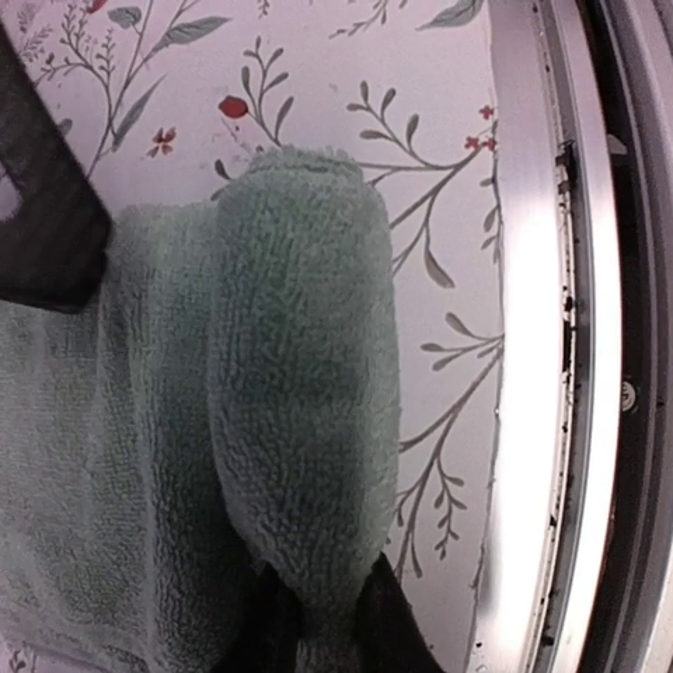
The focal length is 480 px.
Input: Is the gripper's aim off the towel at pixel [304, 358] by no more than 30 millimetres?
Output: No
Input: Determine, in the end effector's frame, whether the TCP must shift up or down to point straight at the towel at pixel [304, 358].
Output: Up
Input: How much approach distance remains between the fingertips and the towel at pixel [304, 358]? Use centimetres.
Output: 0.8 centimetres
